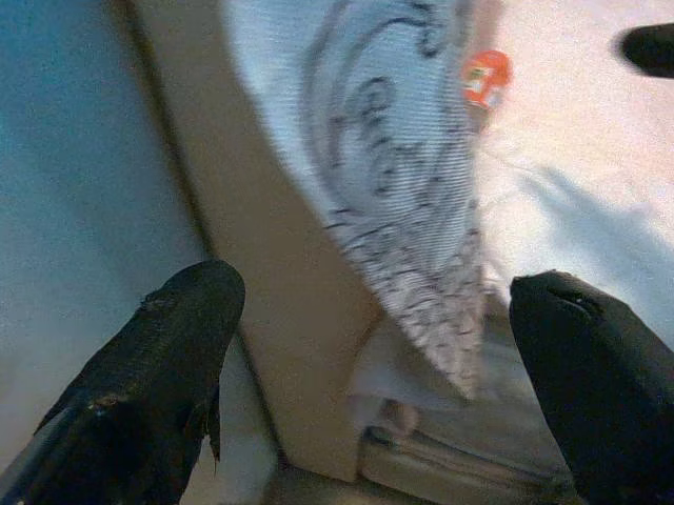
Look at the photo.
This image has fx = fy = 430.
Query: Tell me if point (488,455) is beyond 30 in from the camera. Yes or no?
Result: No
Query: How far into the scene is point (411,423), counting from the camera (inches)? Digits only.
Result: 20.3
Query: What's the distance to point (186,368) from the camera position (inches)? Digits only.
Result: 2.8
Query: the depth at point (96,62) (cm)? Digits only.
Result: 18.1
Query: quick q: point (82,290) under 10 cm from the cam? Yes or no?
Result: No
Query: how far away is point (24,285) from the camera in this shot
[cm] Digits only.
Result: 18.3
